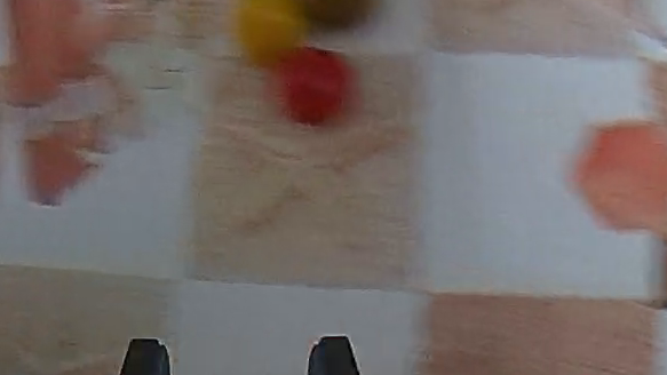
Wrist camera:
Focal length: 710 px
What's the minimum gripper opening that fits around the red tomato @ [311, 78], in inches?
0.7 inches
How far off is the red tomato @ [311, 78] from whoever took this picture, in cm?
17.9 centimeters
